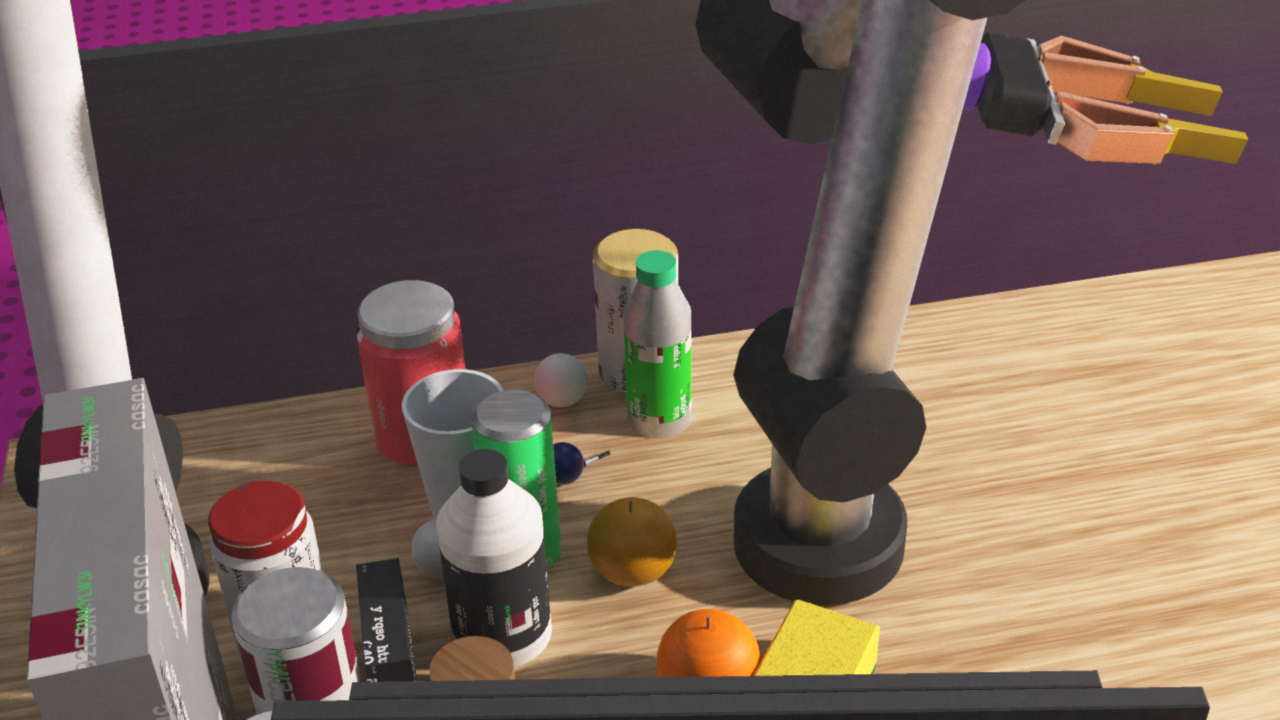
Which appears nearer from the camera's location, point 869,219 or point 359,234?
point 869,219

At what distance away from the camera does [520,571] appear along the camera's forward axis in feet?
3.251

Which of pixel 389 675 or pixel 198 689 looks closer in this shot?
pixel 198 689

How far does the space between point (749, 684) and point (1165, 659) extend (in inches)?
13.05

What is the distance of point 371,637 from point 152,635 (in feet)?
0.873

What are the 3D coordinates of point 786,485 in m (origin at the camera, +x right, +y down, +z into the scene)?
(0.099, 0.085, 1.055)

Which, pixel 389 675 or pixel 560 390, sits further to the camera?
pixel 560 390

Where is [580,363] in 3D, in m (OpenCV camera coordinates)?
(-0.047, 0.003, 1.243)

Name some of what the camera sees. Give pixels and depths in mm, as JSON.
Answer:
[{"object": "box", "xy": [116, 571], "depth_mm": 739}, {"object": "can", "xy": [295, 638], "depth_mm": 901}]

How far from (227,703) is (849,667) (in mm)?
391

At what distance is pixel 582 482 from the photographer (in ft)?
3.879

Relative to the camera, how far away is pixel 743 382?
1.051 m

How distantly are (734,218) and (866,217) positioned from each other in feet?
2.066

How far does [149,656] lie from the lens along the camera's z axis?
699 mm

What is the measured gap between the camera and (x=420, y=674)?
1036 mm

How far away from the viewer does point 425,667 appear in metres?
1.041

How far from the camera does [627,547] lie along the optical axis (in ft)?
3.471

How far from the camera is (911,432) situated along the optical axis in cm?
101.1
